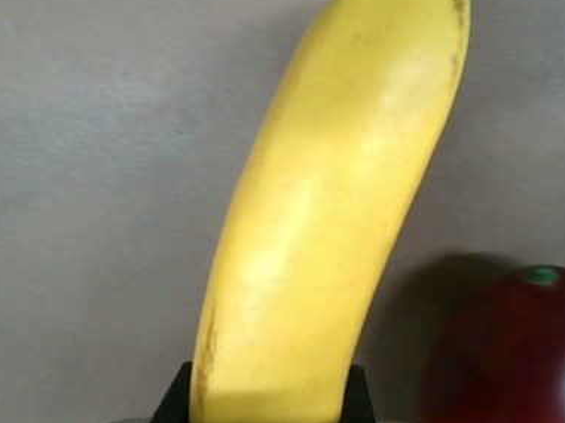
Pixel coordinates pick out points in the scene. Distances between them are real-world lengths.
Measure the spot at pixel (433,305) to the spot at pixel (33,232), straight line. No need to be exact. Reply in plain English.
The distance from the spot at pixel (433,305) to the spot at pixel (33,232) is 6in.
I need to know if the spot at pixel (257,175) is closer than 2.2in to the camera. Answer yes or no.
no
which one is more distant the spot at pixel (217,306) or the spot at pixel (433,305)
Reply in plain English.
Seen from the camera, of the spot at pixel (217,306) and the spot at pixel (433,305) the further one is the spot at pixel (433,305).
